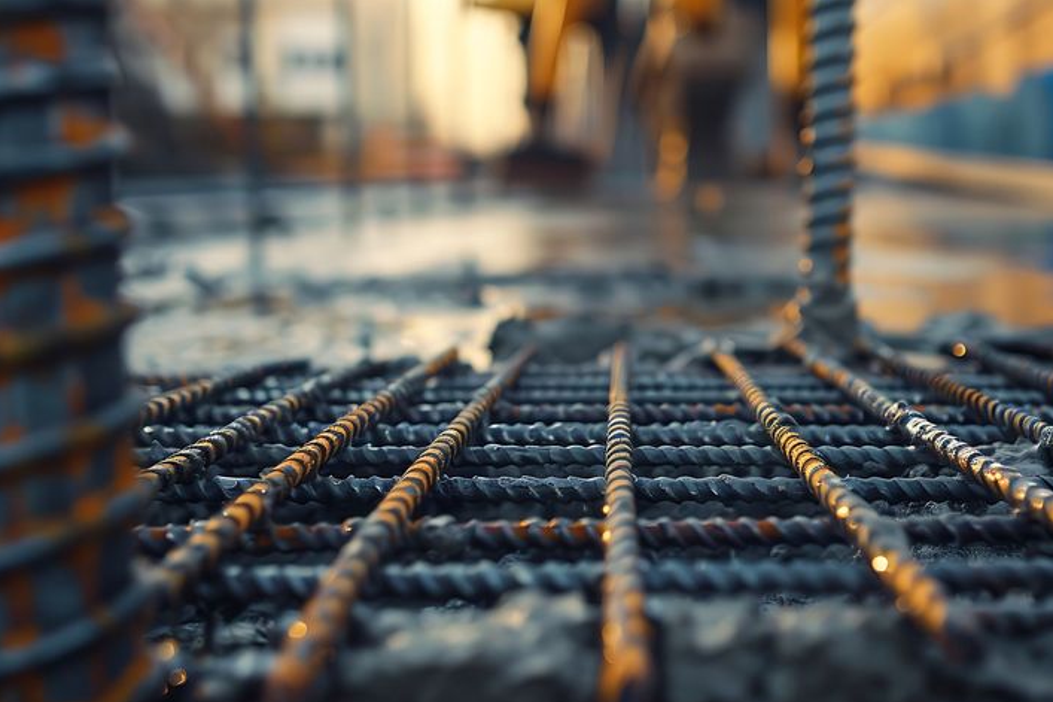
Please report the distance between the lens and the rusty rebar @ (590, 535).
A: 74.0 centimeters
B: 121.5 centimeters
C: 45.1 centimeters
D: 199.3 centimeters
B
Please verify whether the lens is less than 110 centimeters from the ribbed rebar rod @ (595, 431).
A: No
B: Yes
A
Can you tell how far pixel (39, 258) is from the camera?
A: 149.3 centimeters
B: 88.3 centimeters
B
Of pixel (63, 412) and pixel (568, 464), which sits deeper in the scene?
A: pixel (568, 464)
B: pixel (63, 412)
A
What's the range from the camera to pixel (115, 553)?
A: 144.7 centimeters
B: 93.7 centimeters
B
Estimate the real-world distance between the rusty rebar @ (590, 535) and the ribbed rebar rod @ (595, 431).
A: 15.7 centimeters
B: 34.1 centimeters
B
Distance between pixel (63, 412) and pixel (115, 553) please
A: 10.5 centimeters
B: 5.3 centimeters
A
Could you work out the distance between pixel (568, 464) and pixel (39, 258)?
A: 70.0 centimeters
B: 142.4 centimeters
A
